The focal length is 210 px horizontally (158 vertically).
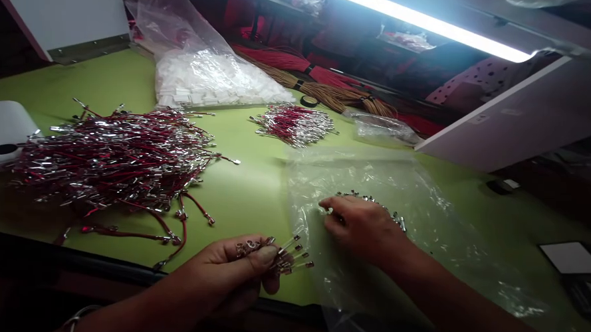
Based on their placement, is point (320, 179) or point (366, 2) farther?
point (320, 179)

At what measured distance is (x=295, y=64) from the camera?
0.63m

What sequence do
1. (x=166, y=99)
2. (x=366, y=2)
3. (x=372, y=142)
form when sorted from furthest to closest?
(x=372, y=142)
(x=166, y=99)
(x=366, y=2)

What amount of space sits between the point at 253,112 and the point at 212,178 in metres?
0.23

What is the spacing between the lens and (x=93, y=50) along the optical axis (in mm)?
418

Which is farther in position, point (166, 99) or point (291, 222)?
point (166, 99)

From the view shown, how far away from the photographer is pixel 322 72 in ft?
2.11

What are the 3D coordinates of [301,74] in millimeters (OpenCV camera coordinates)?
(20, -417, 663)

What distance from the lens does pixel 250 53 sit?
2.075ft

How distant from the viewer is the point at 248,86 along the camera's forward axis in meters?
0.43

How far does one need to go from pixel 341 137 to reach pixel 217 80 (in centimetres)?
33.1

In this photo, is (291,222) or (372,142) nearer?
(291,222)

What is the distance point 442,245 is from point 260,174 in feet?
1.15

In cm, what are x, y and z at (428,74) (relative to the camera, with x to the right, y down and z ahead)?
(115.6, -105.8, 173.3)

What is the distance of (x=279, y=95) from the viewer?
1.645 ft

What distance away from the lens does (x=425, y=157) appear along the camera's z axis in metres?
0.58

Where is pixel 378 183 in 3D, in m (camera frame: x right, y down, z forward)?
(0.165, 0.045, 0.435)

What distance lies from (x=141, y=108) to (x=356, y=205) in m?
0.47

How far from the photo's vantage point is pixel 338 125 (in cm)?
54.3

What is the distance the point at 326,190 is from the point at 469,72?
1.03m

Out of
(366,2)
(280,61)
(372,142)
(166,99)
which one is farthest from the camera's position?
(280,61)

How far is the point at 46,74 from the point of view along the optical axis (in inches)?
14.15

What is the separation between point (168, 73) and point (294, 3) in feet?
6.44
